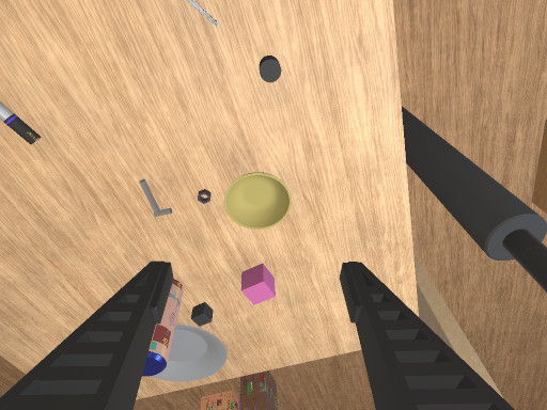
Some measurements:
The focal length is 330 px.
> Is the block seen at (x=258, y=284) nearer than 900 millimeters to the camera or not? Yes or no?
Yes.
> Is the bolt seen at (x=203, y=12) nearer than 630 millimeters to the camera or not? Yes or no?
Yes.
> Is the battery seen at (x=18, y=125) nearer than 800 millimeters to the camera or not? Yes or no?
Yes.
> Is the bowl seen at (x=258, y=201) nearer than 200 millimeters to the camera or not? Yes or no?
No.
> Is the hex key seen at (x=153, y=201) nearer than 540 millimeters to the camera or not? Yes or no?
Yes.
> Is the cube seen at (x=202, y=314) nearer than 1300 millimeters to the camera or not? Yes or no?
Yes.
